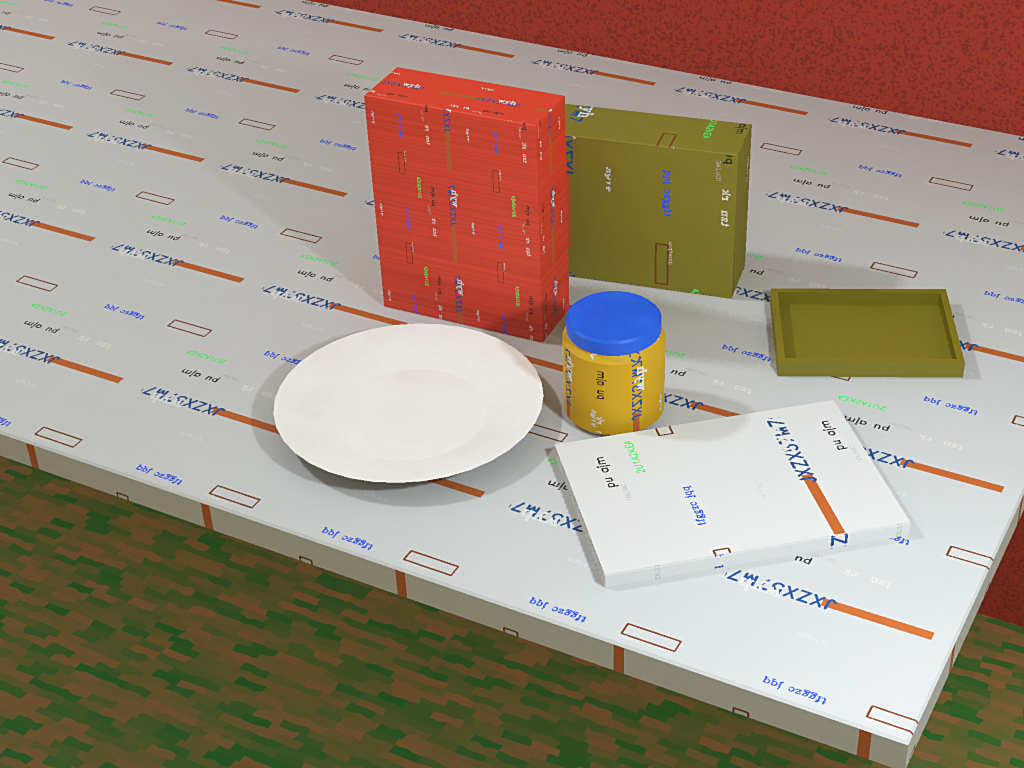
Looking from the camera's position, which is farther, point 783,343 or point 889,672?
point 783,343

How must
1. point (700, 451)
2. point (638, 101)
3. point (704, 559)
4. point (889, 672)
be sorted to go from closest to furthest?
1. point (889, 672)
2. point (704, 559)
3. point (700, 451)
4. point (638, 101)

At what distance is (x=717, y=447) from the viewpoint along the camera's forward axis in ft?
4.569

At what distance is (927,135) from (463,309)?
59.8 centimetres

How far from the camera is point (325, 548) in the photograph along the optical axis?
1.336 m

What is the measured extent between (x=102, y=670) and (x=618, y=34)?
40.37 inches

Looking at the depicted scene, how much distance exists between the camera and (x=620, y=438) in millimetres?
1407

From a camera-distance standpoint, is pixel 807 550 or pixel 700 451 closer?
pixel 807 550

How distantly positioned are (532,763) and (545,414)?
2.342ft

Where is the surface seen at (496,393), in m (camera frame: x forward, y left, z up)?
(1.473, 0.013, -0.008)

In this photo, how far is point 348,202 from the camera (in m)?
1.771

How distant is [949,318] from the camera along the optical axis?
1.528 meters

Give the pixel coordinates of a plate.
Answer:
(408, 403)

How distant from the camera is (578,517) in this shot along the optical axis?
4.419 feet

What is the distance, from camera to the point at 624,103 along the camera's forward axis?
1932 millimetres

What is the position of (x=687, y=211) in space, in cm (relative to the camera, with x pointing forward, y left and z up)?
(155.6, -15.9, 15.7)

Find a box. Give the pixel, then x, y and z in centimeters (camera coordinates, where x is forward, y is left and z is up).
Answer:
[657,199], at (155.8, -13.2, 16.8)

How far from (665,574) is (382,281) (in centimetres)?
45.2

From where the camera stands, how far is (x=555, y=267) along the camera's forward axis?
1.534 metres
